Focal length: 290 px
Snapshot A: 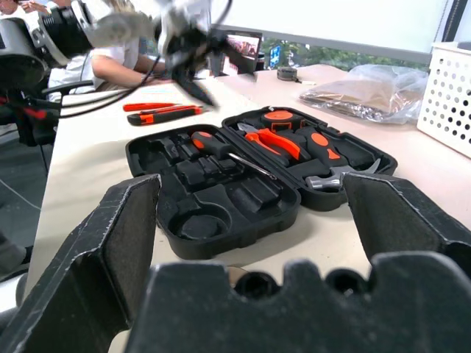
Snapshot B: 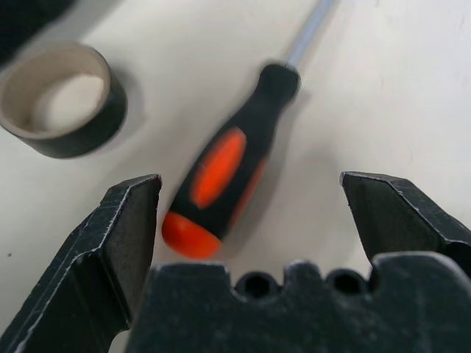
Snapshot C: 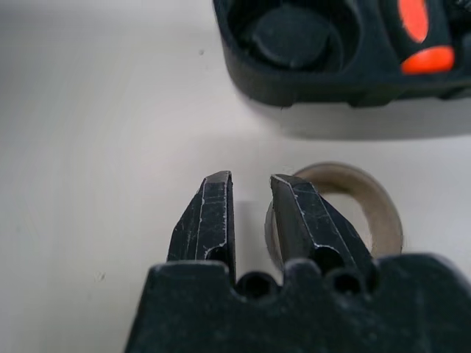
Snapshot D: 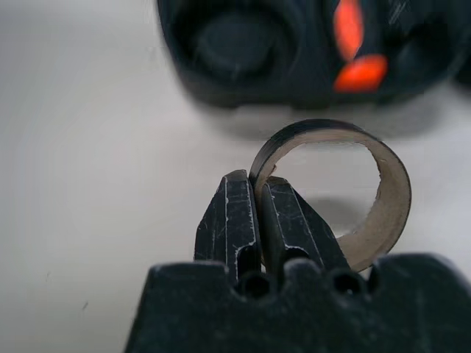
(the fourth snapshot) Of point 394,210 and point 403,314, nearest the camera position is point 403,314.
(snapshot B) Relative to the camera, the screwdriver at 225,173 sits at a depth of 10.4 cm.
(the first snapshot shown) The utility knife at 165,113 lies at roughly 55.5 cm from the camera.
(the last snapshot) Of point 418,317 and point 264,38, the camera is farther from point 264,38.
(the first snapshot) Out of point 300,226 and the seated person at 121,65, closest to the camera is point 300,226.
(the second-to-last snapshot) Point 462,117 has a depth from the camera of 14.6 cm.
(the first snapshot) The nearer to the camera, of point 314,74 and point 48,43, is point 48,43.
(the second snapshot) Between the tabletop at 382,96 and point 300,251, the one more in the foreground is point 300,251.
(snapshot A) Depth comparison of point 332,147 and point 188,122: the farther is point 188,122.
